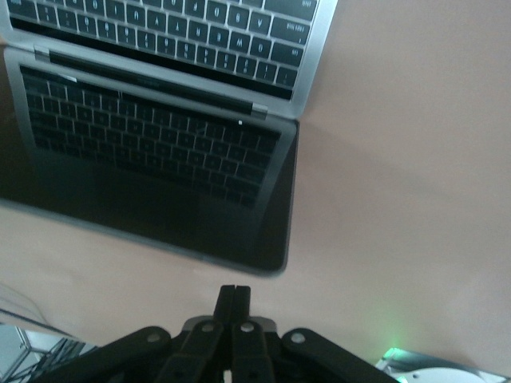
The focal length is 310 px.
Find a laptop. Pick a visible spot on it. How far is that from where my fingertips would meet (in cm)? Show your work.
Where the fingertips would meet: pixel (237, 305), depth ≈ 16.4 cm
Laptop: pixel (158, 107), depth ≈ 27.1 cm
Forward = object depth - fingertip depth = 27.1 - 16.4 = 10.7 cm
Right of the fingertips ≈ -7.6 cm
Down from the fingertips ≈ -13.5 cm
Straight-line distance = √(forward² + right² + down²) = √(10.7² + (-7.6)² + (-13.5)²) = 18.8 cm
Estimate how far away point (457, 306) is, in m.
0.417
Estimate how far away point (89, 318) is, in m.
0.573
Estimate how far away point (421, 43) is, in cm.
25.4
